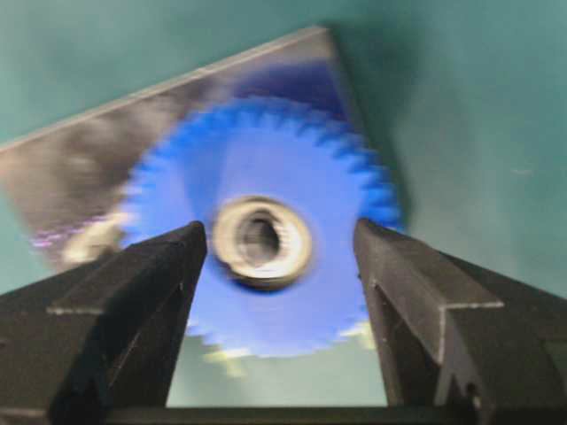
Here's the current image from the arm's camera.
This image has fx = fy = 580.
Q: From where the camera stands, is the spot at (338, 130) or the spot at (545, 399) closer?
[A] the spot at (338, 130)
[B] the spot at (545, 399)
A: B
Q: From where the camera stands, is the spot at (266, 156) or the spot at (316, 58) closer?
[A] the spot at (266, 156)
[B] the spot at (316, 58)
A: A
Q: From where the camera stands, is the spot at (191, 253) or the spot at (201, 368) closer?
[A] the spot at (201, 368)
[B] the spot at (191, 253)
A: B
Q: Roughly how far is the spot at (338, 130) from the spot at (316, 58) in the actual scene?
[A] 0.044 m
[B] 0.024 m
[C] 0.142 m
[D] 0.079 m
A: A
